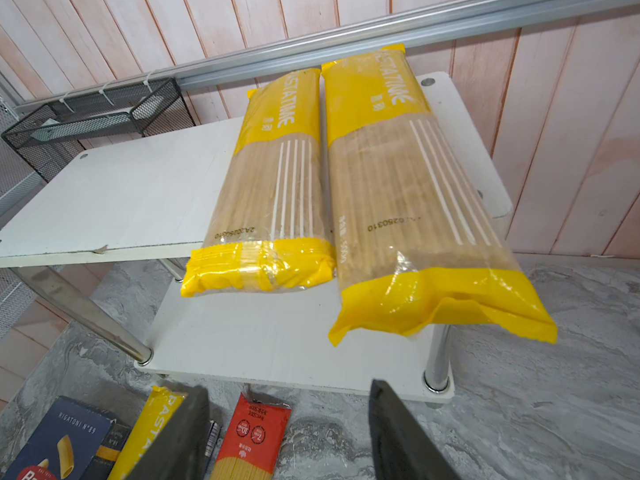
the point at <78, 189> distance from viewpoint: 33 cm
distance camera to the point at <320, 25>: 40 cm
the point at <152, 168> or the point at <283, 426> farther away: the point at <283, 426>
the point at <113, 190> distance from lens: 30 cm
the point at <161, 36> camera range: 44 cm
